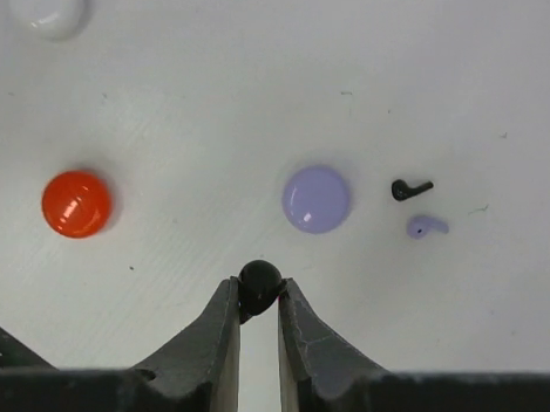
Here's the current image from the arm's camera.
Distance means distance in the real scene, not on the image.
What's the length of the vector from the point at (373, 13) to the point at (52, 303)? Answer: 325 millimeters
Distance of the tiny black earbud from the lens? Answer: 134 millimeters
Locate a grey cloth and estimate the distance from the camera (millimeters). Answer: Not in the image
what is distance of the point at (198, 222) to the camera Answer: 345 millimeters
